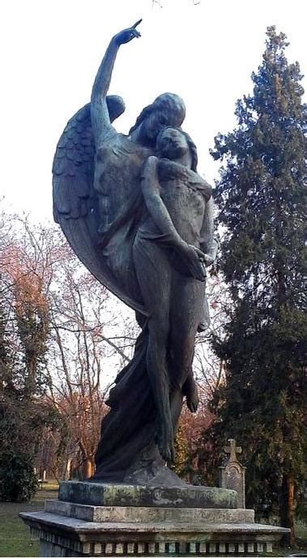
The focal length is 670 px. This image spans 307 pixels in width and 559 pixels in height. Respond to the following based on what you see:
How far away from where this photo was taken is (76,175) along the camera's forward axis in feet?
18.5

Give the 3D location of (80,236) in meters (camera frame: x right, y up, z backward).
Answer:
(-0.59, 0.35, -5.48)

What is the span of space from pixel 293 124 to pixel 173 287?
64.9 feet

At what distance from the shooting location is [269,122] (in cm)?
2323

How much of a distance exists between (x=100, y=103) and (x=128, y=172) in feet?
2.49

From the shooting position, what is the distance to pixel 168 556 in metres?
4.02

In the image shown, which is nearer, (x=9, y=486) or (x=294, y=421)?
(x=294, y=421)

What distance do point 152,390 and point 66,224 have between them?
5.26ft

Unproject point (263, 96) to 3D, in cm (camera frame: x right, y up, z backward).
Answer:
(386, 640, -2364)

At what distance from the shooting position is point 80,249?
5.41 meters

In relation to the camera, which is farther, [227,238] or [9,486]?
[9,486]

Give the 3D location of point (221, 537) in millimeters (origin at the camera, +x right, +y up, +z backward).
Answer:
(423, -1604, -4195)

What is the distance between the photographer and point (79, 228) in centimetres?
552

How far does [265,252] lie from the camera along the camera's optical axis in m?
21.8

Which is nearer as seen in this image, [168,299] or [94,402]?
[168,299]

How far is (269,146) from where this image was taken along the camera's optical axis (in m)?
23.0

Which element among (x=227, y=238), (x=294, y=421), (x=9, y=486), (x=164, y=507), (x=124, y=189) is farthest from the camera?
(x=9, y=486)

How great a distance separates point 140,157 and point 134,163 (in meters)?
0.07

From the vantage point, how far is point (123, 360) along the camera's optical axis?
28.4 meters

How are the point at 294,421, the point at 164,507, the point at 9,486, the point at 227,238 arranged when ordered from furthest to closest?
the point at 9,486, the point at 227,238, the point at 294,421, the point at 164,507

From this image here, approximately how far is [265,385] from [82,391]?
10.4 metres

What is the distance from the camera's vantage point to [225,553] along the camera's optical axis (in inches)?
166

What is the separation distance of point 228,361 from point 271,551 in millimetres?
18230
